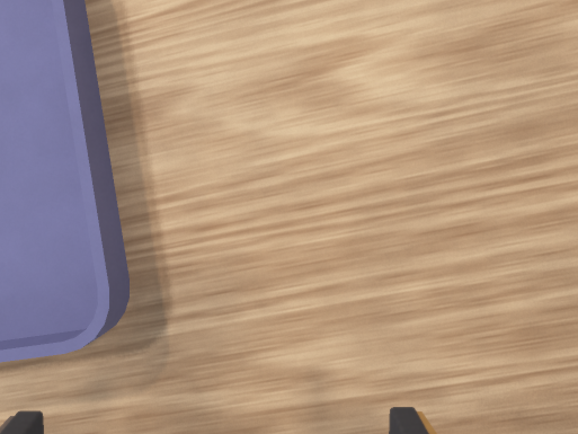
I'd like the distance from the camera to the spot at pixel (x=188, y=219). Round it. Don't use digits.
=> Twenty-seven centimetres
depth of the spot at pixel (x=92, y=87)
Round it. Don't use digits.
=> Twenty-seven centimetres
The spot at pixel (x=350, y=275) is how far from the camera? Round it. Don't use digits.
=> Twenty-seven centimetres
